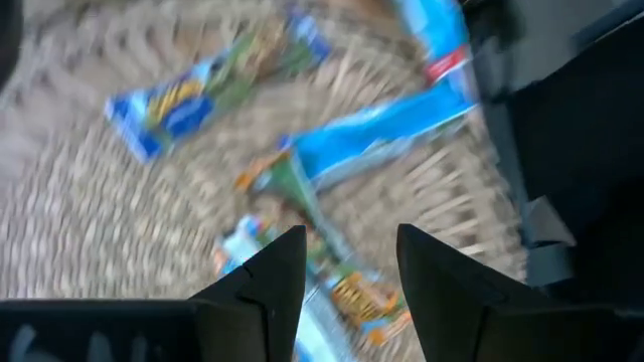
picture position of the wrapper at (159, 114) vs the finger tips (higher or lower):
Higher.
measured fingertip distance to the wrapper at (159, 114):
16 centimeters.
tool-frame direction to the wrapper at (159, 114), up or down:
Up.
